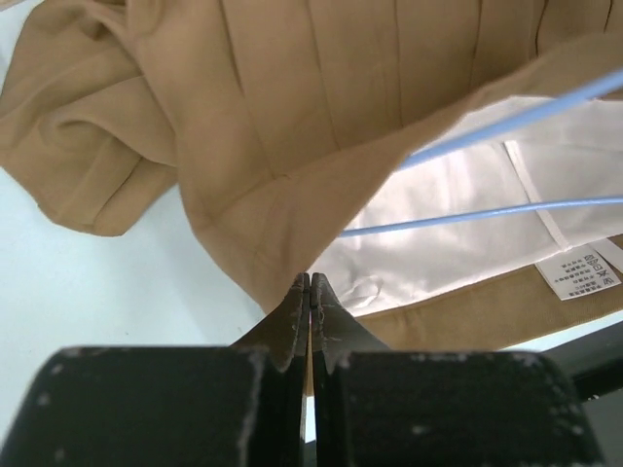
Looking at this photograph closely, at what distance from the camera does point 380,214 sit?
0.261m

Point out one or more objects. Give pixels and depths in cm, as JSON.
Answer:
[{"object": "small printed label", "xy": [576, 273], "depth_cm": 21.6}]

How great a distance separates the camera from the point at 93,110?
0.773ft

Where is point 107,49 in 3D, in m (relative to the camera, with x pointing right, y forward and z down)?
(-0.136, 0.246, -0.123)

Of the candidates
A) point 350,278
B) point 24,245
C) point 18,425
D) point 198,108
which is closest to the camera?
point 18,425

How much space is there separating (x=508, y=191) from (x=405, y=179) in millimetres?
68

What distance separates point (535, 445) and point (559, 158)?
10.34 inches

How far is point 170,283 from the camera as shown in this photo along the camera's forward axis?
276 mm

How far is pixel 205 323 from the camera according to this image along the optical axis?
0.276 meters

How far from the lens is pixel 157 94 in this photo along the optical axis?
0.223 meters

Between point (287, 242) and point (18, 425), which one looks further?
point (287, 242)

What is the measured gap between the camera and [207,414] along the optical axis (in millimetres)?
31

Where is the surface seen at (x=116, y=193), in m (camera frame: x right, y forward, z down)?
(-0.134, 0.254, -0.029)

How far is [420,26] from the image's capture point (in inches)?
8.76

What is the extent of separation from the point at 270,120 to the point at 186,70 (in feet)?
0.180

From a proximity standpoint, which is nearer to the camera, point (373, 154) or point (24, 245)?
point (373, 154)

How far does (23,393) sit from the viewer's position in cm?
28.6

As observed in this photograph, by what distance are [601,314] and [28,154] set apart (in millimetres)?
368
